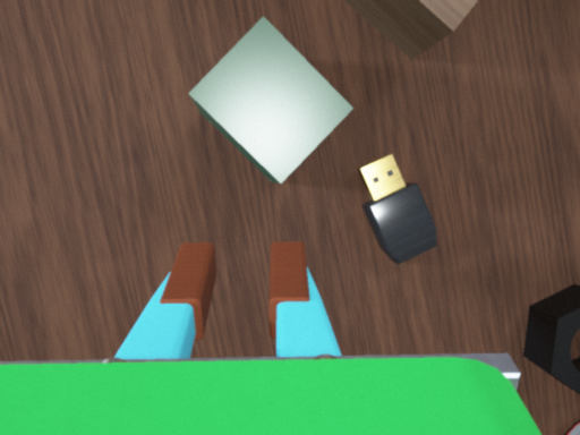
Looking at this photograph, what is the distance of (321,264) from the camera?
175 millimetres

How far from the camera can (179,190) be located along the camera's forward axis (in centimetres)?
16.8

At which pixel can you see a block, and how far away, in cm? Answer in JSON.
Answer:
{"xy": [270, 102], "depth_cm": 12.9}

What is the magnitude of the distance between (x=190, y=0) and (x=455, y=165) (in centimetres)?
10.5

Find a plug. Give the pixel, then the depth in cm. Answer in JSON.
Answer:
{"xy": [397, 211], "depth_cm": 16.6}

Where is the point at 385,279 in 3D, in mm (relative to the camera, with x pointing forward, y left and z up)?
(177, -34, -22)

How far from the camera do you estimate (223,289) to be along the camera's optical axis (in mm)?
172

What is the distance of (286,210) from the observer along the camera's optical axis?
172 millimetres

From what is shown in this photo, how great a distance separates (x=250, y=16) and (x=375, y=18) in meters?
0.041

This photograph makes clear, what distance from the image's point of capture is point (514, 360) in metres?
0.184

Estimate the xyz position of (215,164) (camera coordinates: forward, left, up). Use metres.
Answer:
(0.169, 0.025, 0.018)

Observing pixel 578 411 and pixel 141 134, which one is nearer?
pixel 141 134

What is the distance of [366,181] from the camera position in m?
0.167

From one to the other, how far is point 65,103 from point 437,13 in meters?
0.117

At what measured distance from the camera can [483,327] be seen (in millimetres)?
182

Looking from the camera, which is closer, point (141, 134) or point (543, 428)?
point (141, 134)

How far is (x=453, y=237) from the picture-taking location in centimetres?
17.9

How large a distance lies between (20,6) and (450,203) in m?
0.155
